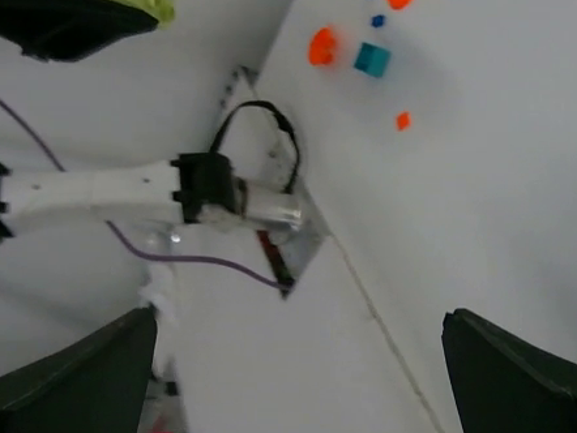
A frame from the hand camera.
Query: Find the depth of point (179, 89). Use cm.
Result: about 93.7 centimeters
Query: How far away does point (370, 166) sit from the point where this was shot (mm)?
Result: about 588 millimeters
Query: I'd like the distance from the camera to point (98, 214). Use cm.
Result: about 60.0 centimeters
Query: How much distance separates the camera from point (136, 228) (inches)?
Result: about 42.0 inches
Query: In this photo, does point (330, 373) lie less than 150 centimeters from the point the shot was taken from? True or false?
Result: true
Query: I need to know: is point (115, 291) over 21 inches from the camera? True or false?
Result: true
